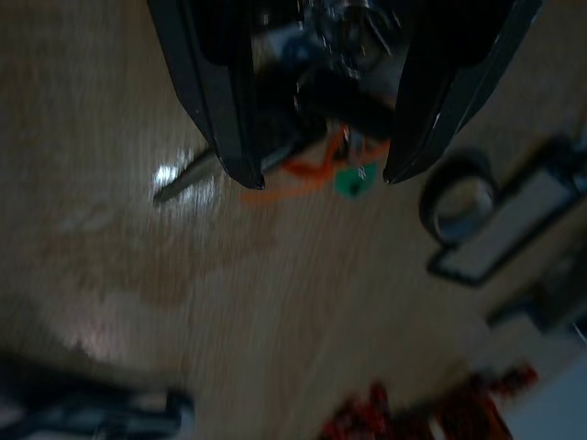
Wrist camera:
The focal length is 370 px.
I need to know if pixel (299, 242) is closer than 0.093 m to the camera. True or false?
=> False
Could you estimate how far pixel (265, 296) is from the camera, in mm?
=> Roughly 218 mm
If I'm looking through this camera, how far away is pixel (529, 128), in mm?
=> Roughly 189 mm
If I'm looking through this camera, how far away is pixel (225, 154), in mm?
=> Roughly 87 mm
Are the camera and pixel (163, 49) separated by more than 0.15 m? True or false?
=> False
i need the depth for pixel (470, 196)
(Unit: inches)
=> Roughly 8.1 in
